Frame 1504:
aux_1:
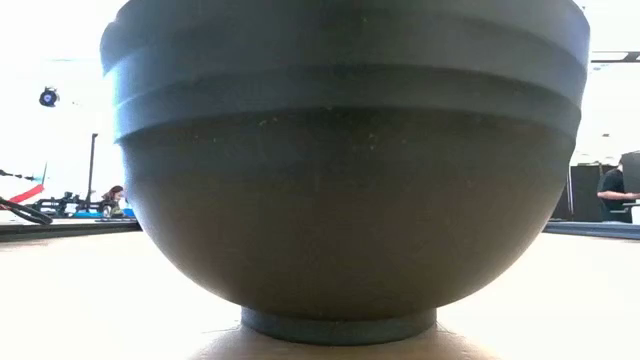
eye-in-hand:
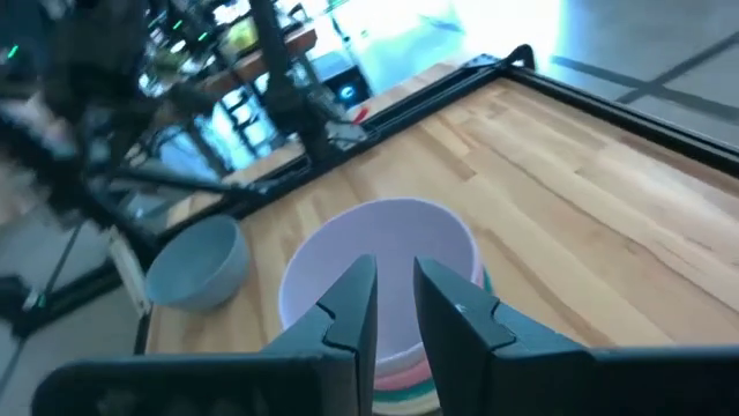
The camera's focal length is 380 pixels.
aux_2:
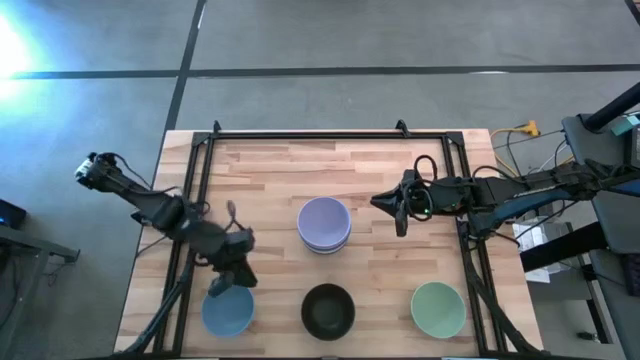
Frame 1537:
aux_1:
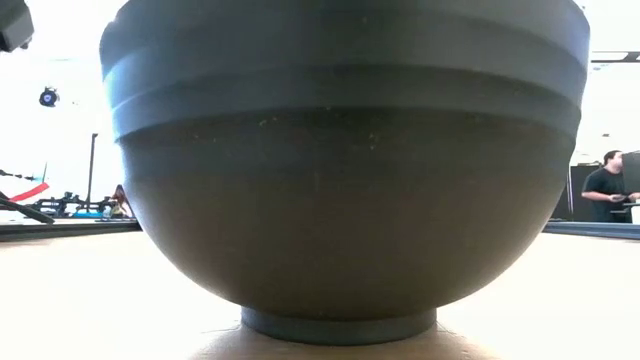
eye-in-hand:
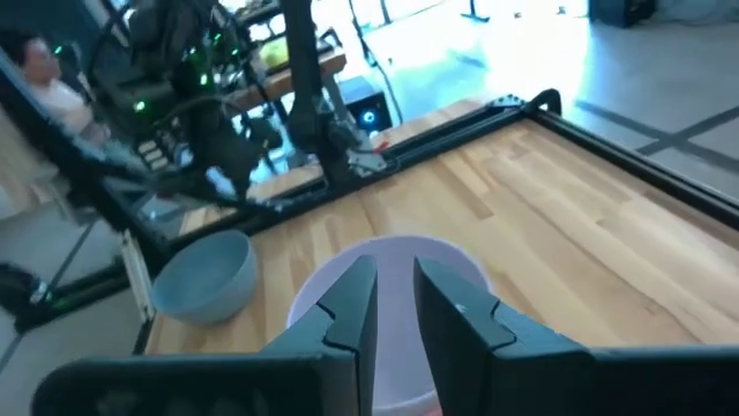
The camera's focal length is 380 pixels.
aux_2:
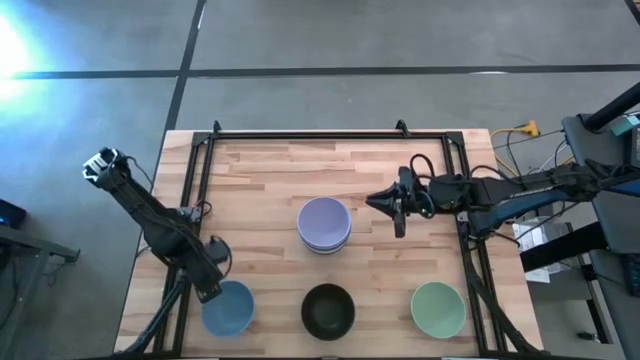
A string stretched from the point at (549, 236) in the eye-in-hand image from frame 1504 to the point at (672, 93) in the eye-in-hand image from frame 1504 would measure 186.8cm.
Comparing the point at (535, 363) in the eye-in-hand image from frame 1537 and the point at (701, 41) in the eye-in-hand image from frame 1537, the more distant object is the point at (701, 41) in the eye-in-hand image from frame 1537.
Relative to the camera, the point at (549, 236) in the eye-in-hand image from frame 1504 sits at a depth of 42.2cm.
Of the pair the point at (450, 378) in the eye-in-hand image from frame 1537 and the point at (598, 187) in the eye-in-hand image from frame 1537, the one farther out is the point at (598, 187) in the eye-in-hand image from frame 1537.
